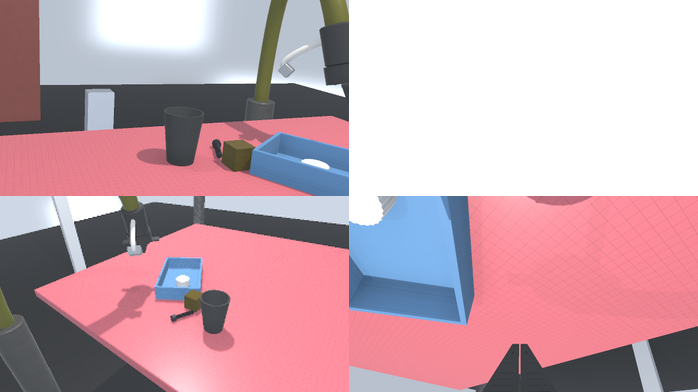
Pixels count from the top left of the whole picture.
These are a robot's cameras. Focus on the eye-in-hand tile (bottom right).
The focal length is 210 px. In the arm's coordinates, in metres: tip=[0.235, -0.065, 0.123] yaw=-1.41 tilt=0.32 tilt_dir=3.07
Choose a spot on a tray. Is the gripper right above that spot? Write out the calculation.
Tray: at (414, 260)
Going straight down, the gripper lands at: (529, 232)
Offset right in the image ≈ -0.127 m
Offset up in the image ≈ -0.044 m
Image right, in the arm's axes = (cos(yaw), sin(yaw)) = (cos(-1.41), sin(-1.41)) = (0.160, -0.987)
Image up, in the arm's axes = (-sin(yaw), cos(yaw)) = (0.987, 0.160)
Move = offset right * image right + offset up * image up = -0.127 * (0.160, -0.987) + (-0.044) * (0.987, 0.160) = (-0.064, 0.118) m
New position = tip + move = (0.235, -0.065) + (-0.064, 0.118) = (0.171, 0.053) m
Length of the move = sqrt((-0.064)^2 + 0.118^2) = 0.134 m
Lined up (within 0.02 m)? 0.134 >= 0.02, so no
